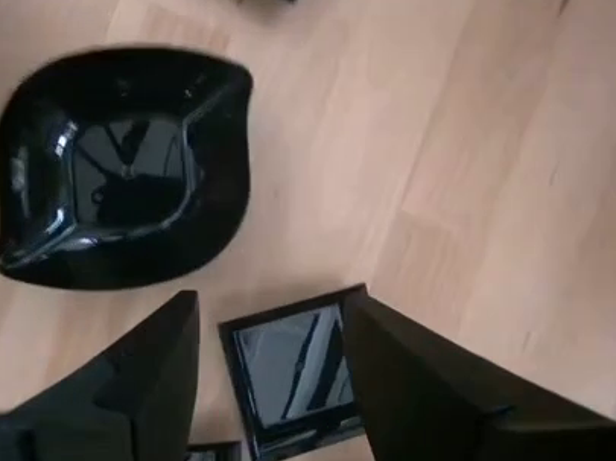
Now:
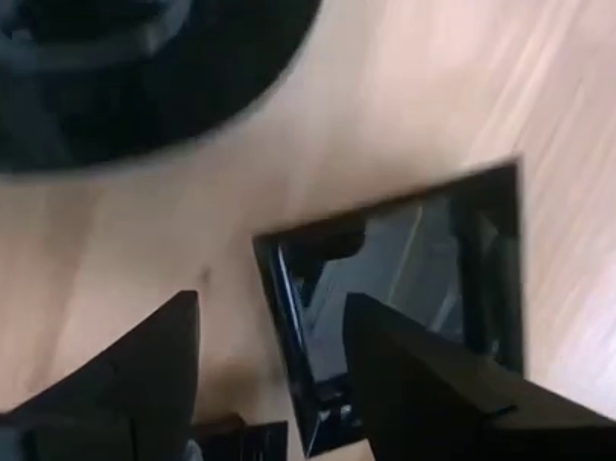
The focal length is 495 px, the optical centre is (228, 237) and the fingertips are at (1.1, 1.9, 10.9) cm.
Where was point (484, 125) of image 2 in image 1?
[355, 262]
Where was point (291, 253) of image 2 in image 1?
[242, 335]
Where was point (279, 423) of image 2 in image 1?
[236, 442]
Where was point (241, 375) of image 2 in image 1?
[215, 414]
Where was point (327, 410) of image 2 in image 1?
[268, 433]
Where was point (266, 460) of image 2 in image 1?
out of view
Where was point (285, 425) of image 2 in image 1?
[239, 444]
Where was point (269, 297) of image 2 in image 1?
[229, 364]
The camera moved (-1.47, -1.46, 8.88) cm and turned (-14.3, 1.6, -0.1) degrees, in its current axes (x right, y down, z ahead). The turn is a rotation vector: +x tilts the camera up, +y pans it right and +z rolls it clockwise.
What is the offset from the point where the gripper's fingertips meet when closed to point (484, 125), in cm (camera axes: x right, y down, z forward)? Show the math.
In image 1: (355, 262)
Lens distortion: small
Corrected for the turn = (355, 262) rotated by (14.3, -1.6, 0.1) degrees = (343, 138)
Parallax in x = 343 - 484 = -141 px
Pixels from centre = 343 - 228 = 115 px
Depth = (focal length · move right - pixels from centre · move ahead) / parallax = (495 · (-1.47) - 115 · 8.88) / (-141) = (-727.65 - 1021.2) / (-141) = -1748.85 / (-141) = 12.4 cm
Right of the camera = (x - centre x) · depth / focal length = (484 - 228) · 12.4 / 495 = 6.4 cm
Down from the camera = (y - centre y) · depth / focal length = (125 - 237) · 12.4 / 495 = -2.8 cm
From the fingertips = (right, down, depth) - fingertips = (6.4, -2.8, 12.4) - (1.1, 1.9, 10.9) = (5.3, -4.7, 1.5) cm
Between the fingers? no
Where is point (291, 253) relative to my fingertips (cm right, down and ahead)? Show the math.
In image 1: (242, 335)
Lens distortion: small
Corrected for the turn = (242, 335) rotated by (14.3, -1.6, 0.1) degrees = (228, 210)
Parallax in x = 228 - 291 = -63 px
Pixels from centre = 228 - 228 = 0 px
Depth = (focal length · move right - pixels from centre · move ahead) / parallax = (495 · (-1.47) - 0 · 8.88) / (-63) = (-727.65 - 0) / (-63) = -727.65 / (-63) = 11.5 cm
Right of the camera = (x - centre x) · depth / focal length = (291 - 228) · 11.5 / 495 = 1.5 cm
Down from the camera = (y - centre y) · depth / focal length = (253 - 237) · 11.5 / 495 = 0.4 cm
From the fingertips = (right, down, depth) - fingertips = (1.5, 0.4, 11.5) - (1.1, 1.9, 10.9) = (0.4, -1.5, 0.6) cm
Between the fingers? maybe
